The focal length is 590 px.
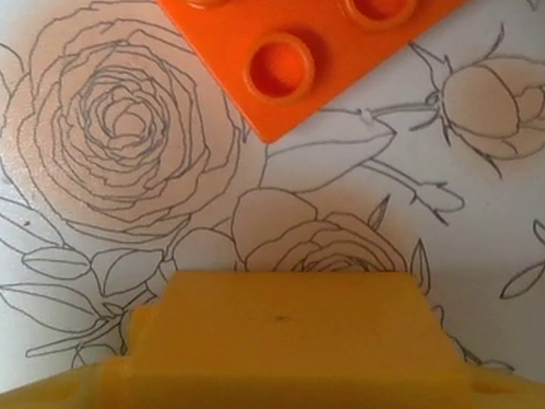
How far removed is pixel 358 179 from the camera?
0.09m

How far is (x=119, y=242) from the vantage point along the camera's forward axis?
95 millimetres

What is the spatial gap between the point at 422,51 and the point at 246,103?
2.9 cm

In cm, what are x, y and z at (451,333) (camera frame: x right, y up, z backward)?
(2.9, -2.1, -9.8)

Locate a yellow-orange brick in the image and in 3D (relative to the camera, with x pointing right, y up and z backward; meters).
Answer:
[292,366], at (0.002, -0.018, -0.067)

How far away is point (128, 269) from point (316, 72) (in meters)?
0.04

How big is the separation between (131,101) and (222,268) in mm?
30

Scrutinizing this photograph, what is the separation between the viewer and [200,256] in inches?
3.74

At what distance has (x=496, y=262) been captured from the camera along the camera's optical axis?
9.5 centimetres

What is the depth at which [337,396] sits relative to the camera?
0.215 ft

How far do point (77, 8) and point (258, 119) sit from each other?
0.03 m

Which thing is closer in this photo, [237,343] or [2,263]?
[237,343]

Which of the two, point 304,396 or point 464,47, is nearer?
point 304,396

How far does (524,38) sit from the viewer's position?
8.6cm

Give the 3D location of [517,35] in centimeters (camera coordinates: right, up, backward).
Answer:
(3.6, 2.5, -8.6)

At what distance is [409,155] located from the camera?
0.09 meters

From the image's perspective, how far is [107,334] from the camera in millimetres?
99
